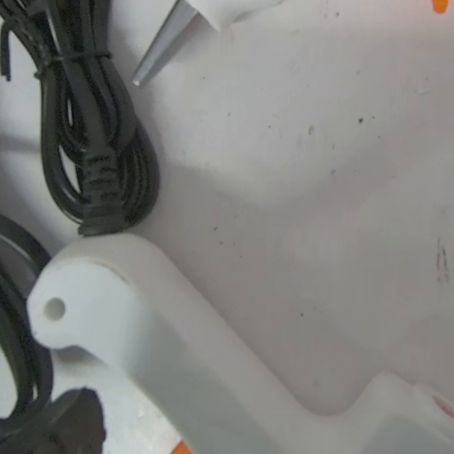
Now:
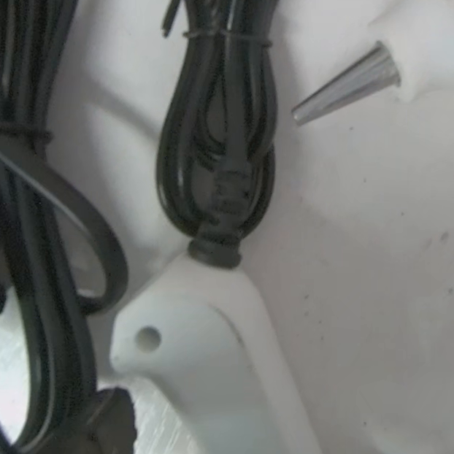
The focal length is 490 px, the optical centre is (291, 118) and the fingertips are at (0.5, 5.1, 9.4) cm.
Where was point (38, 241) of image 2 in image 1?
out of view
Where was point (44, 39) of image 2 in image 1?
out of view
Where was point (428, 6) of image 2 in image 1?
out of view
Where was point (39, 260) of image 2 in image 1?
out of view
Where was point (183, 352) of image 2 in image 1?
[88, 312]
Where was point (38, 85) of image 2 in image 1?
out of view
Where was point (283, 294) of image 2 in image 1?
[195, 235]
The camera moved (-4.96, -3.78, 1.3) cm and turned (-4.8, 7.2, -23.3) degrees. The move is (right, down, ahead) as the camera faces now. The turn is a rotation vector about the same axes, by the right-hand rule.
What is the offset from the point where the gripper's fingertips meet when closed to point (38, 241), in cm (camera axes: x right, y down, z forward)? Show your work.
Match in image 1: out of view, so can't triangulate
Estimated depth ~ 10.9 cm
Right of the camera ~ -5.7 cm
Down from the camera ~ 2.5 cm
From the fingertips = (right, down, depth) - fingertips = (-5.7, 2.5, 10.9) - (0.5, 5.1, 9.4) = (-6.2, -2.6, 1.5) cm
Between the fingers? no
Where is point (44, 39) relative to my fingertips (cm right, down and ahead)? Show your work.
Match in image 1: out of view, so can't triangulate
Estimated depth ~ 11.5 cm
Right of the camera = (x - centre x) * depth / focal length = (44 - 291) * 11.5 / 490 = -5.8 cm
Down from the camera = (y - centre y) * depth / focal length = (39 - 118) * 11.5 / 490 = -1.9 cm
From the fingertips = (right, down, depth) - fingertips = (-5.8, -1.9, 11.5) - (0.5, 5.1, 9.4) = (-6.3, -7.0, 2.1) cm
Between the fingers? no
